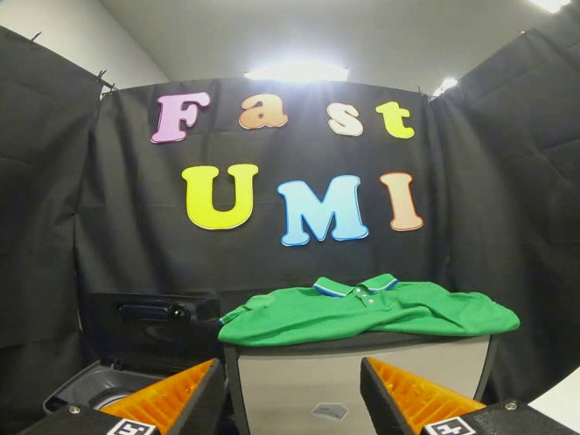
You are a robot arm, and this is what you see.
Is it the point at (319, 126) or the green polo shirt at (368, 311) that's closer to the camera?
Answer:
The green polo shirt at (368, 311), by the look of it.
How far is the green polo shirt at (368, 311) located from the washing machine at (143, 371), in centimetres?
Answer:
My estimate is 55.7 cm.
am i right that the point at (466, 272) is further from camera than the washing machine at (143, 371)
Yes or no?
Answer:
yes
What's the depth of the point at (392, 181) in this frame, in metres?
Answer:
It's about 1.222 m away.
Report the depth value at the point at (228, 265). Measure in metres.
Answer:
1.092 m from the camera.
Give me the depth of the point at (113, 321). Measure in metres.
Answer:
That's 0.567 m.
